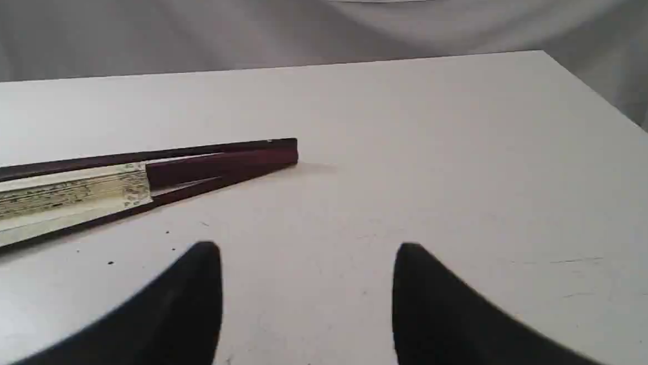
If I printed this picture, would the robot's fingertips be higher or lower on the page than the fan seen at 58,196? lower
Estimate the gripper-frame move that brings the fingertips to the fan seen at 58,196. left by 215 mm / down by 111 mm / forward by 300 mm
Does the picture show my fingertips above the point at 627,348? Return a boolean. true
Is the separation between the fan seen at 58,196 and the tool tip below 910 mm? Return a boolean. true
